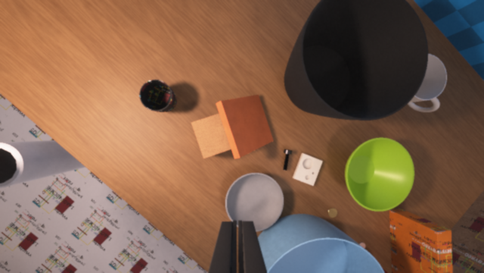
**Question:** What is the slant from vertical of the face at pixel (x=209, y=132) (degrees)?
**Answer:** 90

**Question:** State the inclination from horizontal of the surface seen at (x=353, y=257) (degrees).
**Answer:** 85

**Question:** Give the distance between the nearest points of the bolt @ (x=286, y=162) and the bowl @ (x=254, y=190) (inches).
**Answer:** 1.4

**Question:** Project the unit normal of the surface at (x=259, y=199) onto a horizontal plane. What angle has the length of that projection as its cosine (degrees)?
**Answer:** 90

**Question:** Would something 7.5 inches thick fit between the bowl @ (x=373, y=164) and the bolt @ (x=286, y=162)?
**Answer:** No.

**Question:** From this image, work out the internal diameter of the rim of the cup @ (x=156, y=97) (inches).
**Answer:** 2.2

